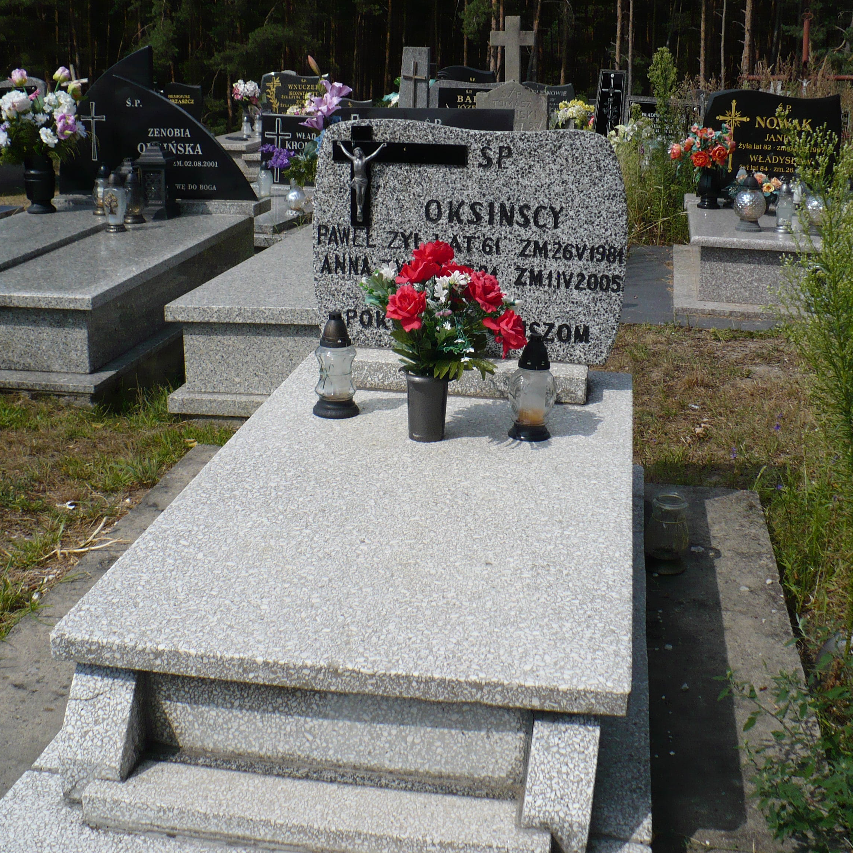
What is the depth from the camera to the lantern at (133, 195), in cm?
620.0
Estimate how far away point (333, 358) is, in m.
3.206
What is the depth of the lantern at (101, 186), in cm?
617.8
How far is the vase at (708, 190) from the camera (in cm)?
673.0
